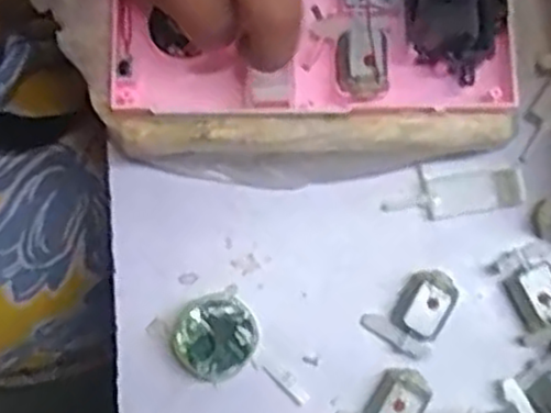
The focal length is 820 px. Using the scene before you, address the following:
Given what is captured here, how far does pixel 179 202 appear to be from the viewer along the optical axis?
358mm

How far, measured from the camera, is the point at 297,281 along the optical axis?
35.6 cm

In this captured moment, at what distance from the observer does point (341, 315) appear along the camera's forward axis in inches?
13.94

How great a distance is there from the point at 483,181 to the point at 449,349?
0.245 ft

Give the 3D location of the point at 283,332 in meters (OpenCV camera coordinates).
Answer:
(0.003, 0.054, 0.353)

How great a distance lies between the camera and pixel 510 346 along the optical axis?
35.5cm

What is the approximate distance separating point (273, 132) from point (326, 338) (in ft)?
0.309

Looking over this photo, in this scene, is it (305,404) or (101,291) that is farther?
(101,291)

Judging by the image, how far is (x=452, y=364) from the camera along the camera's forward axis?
1.165ft

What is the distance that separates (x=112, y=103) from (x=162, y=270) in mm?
78

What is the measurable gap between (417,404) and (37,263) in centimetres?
21.5

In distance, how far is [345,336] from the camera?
1.154 feet

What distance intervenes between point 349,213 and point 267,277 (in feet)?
0.149

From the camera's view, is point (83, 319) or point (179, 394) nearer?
point (179, 394)

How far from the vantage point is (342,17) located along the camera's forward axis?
33.1 cm

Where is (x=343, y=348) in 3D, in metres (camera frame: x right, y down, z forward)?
(0.029, 0.060, 0.351)

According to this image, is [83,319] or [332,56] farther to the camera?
[83,319]

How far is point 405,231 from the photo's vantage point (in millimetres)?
361

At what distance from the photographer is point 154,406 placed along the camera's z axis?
1.138ft

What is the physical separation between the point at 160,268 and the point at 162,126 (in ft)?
0.218

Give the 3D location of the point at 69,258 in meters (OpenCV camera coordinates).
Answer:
(-0.112, 0.028, 0.444)
